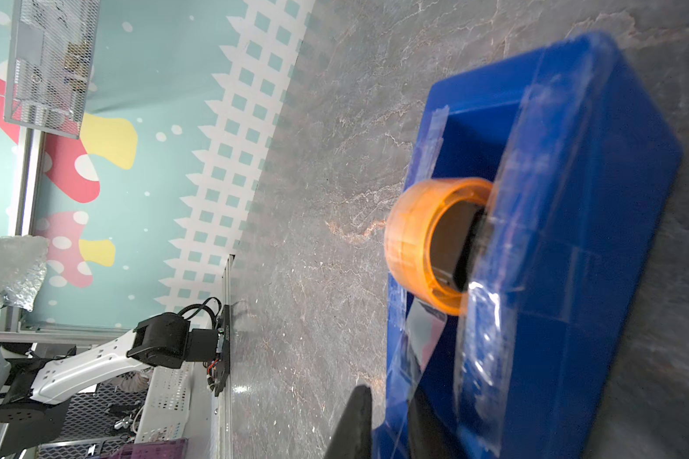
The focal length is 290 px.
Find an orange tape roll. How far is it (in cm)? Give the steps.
Pixel: (429, 199)
Opposite edges: (415, 295), (445, 179)
Apparent span = √((445 - 415)² + (295 - 179)²) = 120 px
Real span ≈ 3.3 cm
Distance = focal length × real span / apparent span = 290 × 3.3 / 120 = 8.0 cm
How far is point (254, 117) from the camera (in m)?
0.769
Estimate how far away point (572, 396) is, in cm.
9.0
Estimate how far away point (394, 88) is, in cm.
27.0
